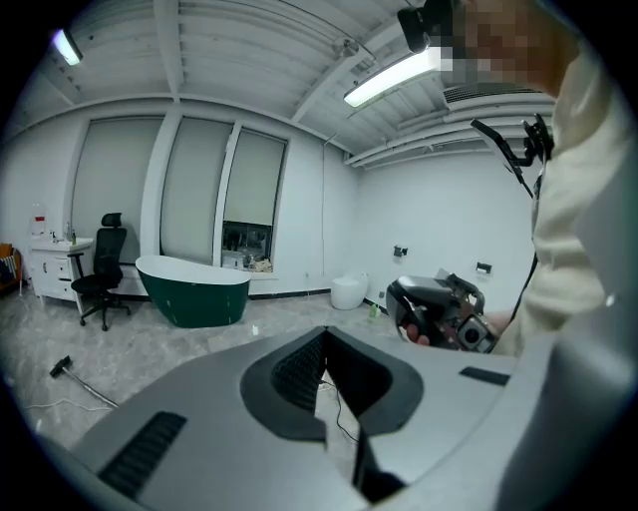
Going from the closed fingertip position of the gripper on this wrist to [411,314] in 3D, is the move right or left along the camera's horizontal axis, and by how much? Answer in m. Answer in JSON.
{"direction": "right", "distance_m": 0.088}

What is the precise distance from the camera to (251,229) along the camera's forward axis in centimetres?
214.1

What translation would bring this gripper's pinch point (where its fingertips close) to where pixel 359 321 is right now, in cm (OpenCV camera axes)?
(49.8, 86.7, 184.6)

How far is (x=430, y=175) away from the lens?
170.9cm

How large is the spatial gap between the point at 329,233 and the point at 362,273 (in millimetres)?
908

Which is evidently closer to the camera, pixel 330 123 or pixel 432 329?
pixel 432 329

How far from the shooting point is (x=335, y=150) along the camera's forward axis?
7.938ft

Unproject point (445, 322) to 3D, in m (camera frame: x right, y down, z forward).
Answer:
(0.140, 0.078, 0.137)

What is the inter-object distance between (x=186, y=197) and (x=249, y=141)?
1202mm

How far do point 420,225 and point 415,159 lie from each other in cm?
105.9

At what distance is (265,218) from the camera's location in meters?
2.204

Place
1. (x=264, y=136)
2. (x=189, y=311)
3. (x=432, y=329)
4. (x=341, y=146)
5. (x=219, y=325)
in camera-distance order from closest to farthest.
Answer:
(x=432, y=329), (x=189, y=311), (x=219, y=325), (x=264, y=136), (x=341, y=146)

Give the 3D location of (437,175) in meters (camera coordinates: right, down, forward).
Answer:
(1.566, -1.099, 1.631)

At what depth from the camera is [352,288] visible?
2205 millimetres

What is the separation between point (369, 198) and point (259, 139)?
2069mm

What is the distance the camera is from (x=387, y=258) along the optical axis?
2256 millimetres

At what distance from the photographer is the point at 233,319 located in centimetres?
147.4

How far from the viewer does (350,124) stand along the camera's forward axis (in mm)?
1858

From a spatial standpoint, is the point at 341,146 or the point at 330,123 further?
the point at 341,146

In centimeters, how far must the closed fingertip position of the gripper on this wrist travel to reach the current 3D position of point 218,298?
161.8

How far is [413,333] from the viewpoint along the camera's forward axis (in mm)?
143

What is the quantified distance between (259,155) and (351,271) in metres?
2.490

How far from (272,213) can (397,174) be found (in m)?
2.096

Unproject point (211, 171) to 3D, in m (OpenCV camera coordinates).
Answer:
(-1.511, -1.149, 1.629)

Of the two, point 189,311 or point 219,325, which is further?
point 219,325

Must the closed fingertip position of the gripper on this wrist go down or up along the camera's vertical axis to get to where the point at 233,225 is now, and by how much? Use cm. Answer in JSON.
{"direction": "up", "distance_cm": 49.2}

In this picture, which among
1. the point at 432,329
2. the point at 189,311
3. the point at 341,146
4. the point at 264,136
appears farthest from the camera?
the point at 341,146
